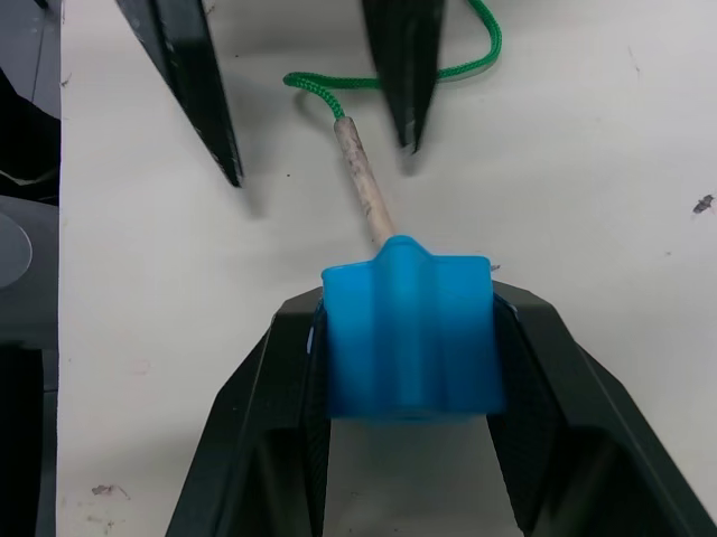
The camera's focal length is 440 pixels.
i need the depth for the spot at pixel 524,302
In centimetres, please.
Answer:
7.7 centimetres
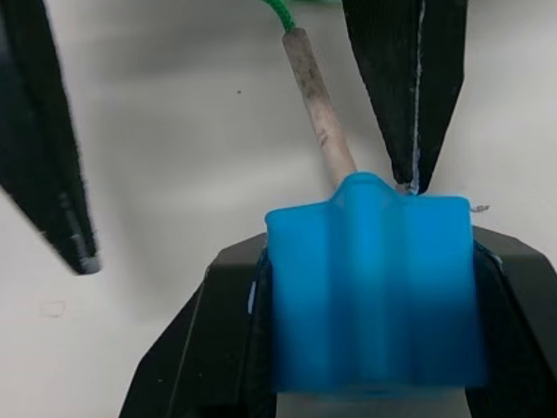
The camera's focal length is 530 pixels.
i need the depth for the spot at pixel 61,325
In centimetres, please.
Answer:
10.4 centimetres
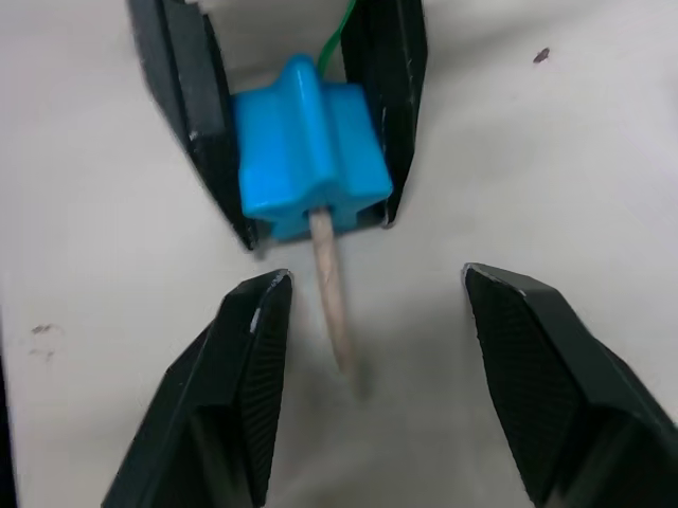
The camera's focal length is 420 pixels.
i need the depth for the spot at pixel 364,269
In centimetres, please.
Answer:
10.4 centimetres
